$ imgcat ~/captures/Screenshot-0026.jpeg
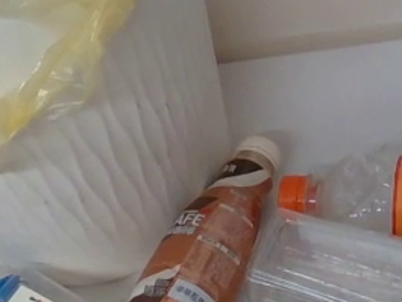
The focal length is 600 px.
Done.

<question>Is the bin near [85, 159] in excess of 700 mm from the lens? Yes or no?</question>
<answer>No</answer>
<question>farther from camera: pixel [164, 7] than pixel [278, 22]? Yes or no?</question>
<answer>No</answer>
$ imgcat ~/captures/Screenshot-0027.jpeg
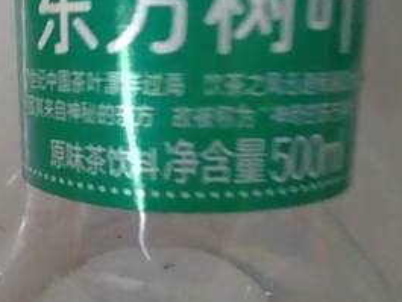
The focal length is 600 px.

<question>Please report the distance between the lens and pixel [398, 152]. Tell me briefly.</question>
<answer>Looks like 113 mm.</answer>
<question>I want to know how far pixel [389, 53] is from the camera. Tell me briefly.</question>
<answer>107 mm or so.</answer>
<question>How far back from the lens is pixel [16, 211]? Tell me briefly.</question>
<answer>Maybe 102 mm.</answer>
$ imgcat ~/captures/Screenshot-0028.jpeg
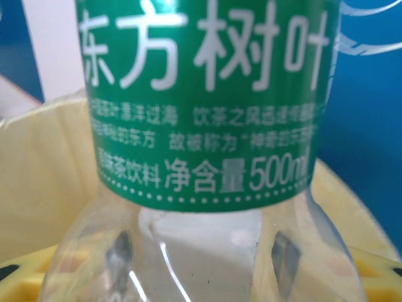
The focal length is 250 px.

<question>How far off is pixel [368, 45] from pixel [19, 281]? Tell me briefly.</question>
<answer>Straight line: 200 mm.</answer>
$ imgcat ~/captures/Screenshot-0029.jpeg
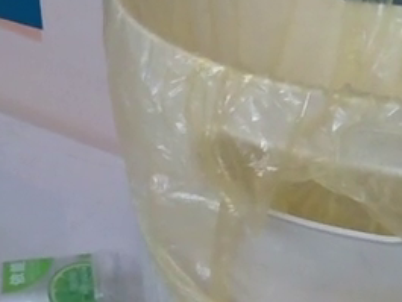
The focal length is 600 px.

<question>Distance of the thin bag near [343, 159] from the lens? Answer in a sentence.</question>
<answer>The camera is 200 mm from the thin bag near [343, 159].</answer>
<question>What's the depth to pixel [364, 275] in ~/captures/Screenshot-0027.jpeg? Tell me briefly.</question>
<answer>Roughly 115 mm.</answer>
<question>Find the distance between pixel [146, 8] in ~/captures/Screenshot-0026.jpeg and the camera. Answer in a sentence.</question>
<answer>It's about 294 mm away.</answer>
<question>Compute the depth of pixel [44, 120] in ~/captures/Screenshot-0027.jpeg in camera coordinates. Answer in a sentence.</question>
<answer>Pixel [44, 120] in ~/captures/Screenshot-0027.jpeg sits about 75 mm away.</answer>
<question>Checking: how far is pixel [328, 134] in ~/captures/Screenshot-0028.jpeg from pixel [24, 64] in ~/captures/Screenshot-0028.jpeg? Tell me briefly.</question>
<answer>About 472 mm.</answer>
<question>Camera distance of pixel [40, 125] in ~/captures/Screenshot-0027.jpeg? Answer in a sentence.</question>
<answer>The camera is 76 mm from pixel [40, 125] in ~/captures/Screenshot-0027.jpeg.</answer>
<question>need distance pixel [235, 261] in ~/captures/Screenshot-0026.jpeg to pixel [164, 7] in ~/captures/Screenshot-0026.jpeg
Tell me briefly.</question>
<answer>Best guess: 161 mm.</answer>
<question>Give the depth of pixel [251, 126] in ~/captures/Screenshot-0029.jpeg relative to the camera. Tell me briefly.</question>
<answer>206 mm or so.</answer>
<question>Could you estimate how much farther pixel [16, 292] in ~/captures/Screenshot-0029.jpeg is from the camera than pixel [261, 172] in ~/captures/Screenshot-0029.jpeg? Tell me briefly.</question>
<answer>Looks like 223 mm.</answer>
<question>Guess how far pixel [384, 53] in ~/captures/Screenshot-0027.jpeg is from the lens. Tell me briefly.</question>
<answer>107 mm.</answer>
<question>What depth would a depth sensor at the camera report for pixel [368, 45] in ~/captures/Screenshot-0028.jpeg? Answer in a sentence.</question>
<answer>The camera is 152 mm from pixel [368, 45] in ~/captures/Screenshot-0028.jpeg.</answer>
